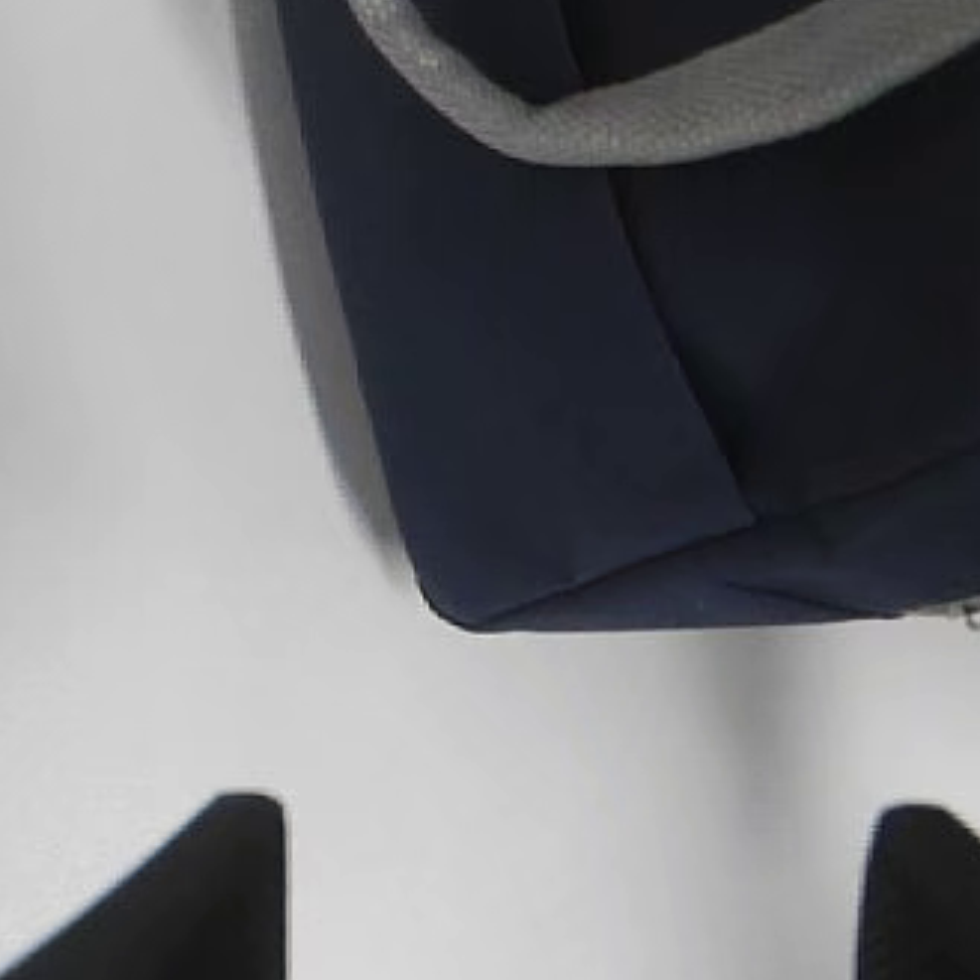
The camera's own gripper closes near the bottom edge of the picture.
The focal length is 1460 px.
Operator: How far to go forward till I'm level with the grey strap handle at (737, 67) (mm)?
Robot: The grey strap handle at (737, 67) is 117 millimeters ahead.
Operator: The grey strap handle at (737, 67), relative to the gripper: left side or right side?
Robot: Right for the grey strap handle at (737, 67).
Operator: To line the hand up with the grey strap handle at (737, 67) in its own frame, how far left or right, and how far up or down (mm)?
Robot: In the gripper's frame, pointing the fingers straight at the grey strap handle at (737, 67) calls for a shift of 22 millimeters to the right and 62 millimeters up.
